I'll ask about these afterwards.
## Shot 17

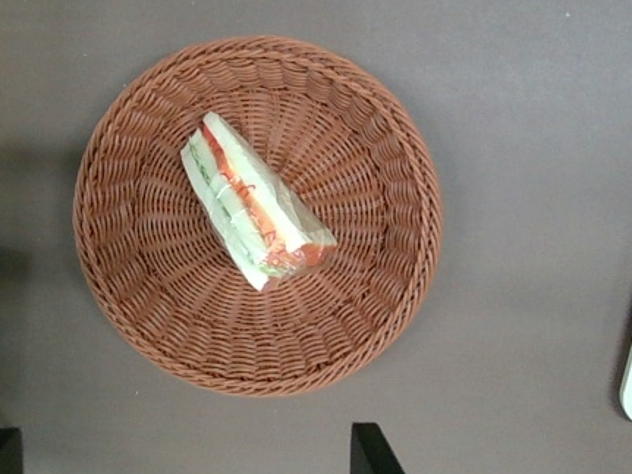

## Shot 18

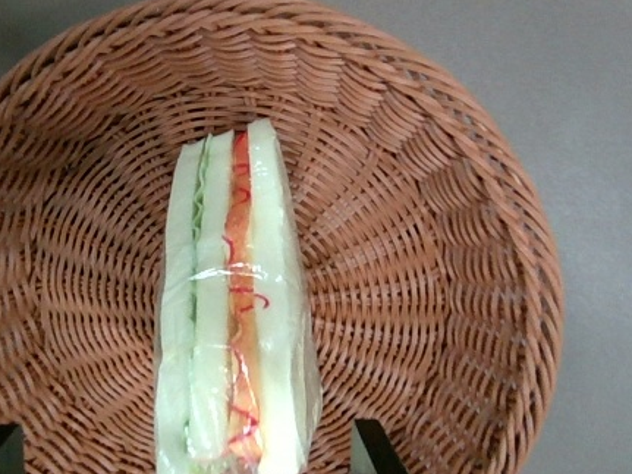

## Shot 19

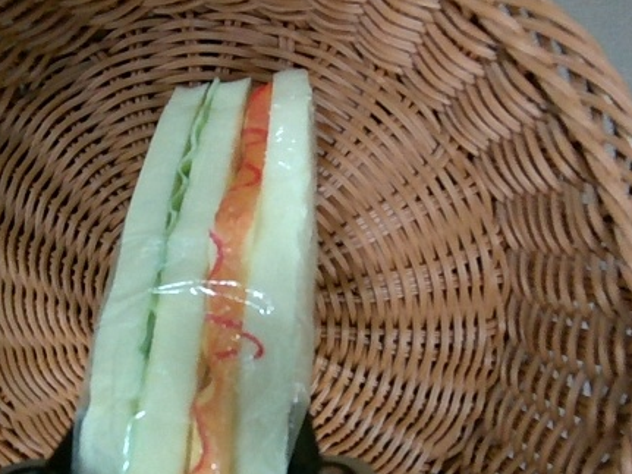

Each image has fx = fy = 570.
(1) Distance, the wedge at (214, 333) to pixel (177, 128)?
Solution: approximately 6.2 centimetres
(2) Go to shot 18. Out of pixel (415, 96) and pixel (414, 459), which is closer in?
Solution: pixel (415, 96)
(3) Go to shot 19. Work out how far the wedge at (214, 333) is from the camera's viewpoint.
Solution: approximately 12.9 centimetres
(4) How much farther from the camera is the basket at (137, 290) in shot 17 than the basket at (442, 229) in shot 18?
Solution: 20.0 centimetres
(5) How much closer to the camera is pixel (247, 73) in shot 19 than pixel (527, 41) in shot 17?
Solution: 27.9 centimetres
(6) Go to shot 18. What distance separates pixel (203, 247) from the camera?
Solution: approximately 22.0 centimetres
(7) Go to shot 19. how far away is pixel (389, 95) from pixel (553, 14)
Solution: approximately 6.0 centimetres
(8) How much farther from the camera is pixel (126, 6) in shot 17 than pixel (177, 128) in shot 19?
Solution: 29.8 centimetres
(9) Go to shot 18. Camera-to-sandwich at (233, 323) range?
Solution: approximately 20.4 centimetres
